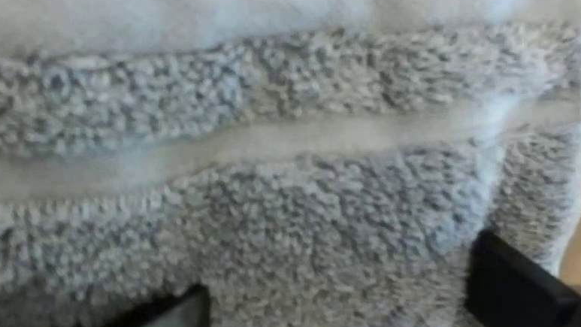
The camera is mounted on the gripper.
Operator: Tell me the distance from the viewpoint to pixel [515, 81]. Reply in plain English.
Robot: Seen from the camera, pixel [515, 81] lies at a depth of 13.6 centimetres.
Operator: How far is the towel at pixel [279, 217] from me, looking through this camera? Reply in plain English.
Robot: In this image, the depth of the towel at pixel [279, 217] is roughly 12.5 centimetres.
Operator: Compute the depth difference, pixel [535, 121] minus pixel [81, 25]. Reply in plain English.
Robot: Relative to the camera, pixel [535, 121] is deeper than pixel [81, 25] by 4.4 centimetres.
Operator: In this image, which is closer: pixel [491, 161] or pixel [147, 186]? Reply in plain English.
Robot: Comparing how far pixel [491, 161] and pixel [147, 186] are from the camera, the nearer is pixel [147, 186].
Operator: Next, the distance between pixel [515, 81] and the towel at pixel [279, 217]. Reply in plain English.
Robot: The towel at pixel [279, 217] lies at a distance from pixel [515, 81] of about 6.3 centimetres.
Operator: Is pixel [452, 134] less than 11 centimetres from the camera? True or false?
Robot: False.
